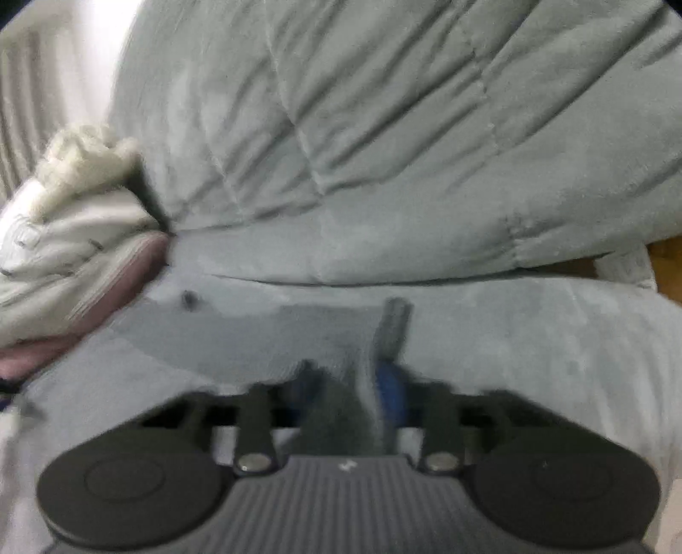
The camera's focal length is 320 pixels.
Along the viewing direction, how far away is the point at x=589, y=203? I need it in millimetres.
93 millimetres
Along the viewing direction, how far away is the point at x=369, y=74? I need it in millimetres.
132 millimetres
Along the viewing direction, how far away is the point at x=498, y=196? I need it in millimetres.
116 millimetres
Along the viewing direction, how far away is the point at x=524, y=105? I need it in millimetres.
97 millimetres
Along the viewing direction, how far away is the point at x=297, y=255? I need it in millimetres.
210 millimetres
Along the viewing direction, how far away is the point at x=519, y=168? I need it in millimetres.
108 millimetres
